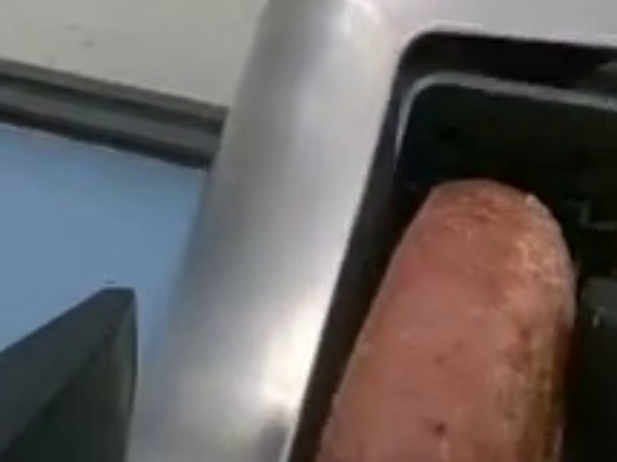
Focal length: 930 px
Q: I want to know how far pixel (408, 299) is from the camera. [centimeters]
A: Maybe 10.5 cm.
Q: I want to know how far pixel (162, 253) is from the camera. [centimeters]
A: Maybe 33.0 cm.
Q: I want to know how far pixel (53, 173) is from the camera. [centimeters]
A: Maybe 34.7 cm.
